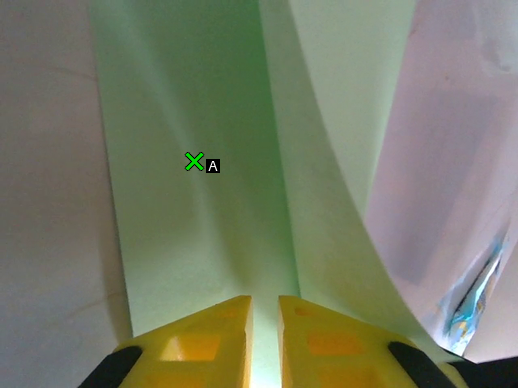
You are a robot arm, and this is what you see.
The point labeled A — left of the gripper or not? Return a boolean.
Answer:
true
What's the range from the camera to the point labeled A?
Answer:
0.073 m
